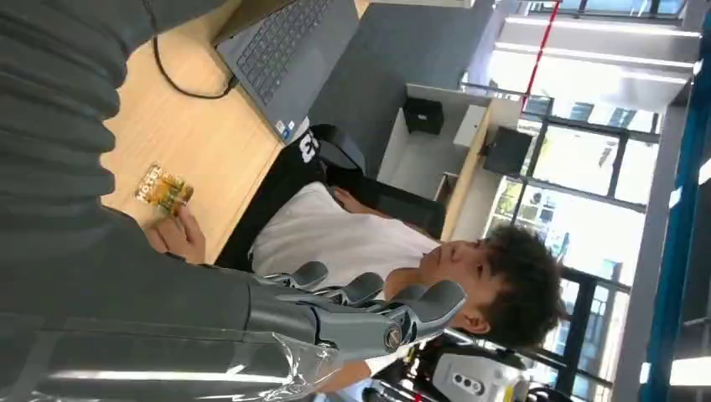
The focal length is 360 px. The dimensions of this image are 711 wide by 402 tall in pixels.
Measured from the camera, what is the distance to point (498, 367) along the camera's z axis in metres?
1.407

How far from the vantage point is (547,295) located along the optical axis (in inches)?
23.17

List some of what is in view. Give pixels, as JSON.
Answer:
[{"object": "card", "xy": [165, 189]}]
